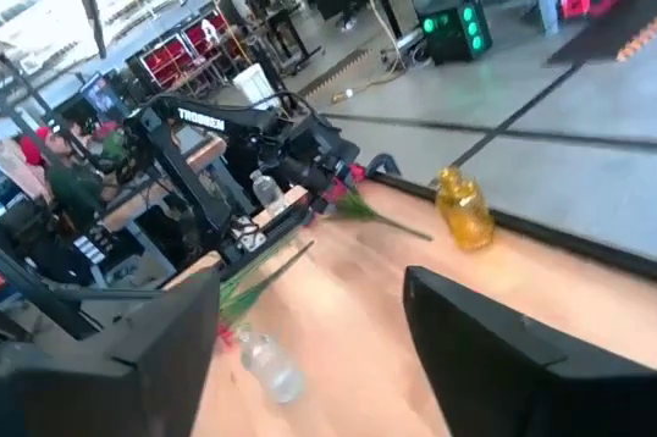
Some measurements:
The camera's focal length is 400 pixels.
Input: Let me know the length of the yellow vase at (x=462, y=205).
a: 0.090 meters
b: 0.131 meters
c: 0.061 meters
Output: b
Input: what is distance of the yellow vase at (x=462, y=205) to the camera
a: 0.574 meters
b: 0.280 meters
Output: a
